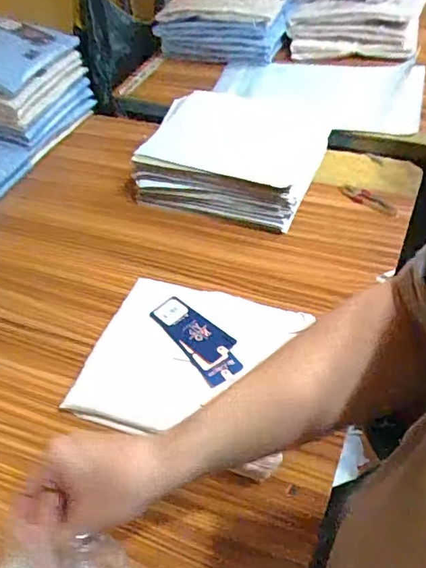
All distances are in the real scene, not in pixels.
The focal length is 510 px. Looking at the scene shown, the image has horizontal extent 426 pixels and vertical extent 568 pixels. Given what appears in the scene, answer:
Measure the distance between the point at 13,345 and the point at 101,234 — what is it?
236 mm

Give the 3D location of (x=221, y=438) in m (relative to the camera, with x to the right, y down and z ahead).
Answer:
(0.007, 0.115, 0.366)

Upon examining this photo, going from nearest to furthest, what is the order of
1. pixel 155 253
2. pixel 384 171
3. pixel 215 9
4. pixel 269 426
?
pixel 269 426
pixel 155 253
pixel 384 171
pixel 215 9

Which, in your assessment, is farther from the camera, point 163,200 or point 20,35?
point 20,35

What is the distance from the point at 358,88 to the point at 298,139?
5.88 inches

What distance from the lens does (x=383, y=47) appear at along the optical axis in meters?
1.128

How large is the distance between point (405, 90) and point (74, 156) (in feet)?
2.213

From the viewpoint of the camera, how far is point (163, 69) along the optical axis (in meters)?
1.137

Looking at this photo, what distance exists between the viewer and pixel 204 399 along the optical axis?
0.567 m

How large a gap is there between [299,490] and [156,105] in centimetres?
82.7

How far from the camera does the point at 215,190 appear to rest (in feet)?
2.546

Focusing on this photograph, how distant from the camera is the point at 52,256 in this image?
0.781 metres

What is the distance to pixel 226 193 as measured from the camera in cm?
77.4

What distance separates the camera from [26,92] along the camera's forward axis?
34.54 inches

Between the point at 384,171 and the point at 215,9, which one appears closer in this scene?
the point at 384,171

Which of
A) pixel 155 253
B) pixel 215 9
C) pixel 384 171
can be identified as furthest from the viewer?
pixel 215 9

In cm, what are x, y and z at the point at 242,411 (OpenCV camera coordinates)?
(2.2, 9.6, 37.4)

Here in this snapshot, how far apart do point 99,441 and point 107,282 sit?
1.255ft

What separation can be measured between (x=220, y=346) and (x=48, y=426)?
22.4cm

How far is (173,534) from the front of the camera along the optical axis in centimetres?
48.3

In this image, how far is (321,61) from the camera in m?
1.127

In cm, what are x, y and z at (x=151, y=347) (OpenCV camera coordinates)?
(-7.5, 7.8, 61.3)

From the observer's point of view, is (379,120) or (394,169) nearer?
(394,169)
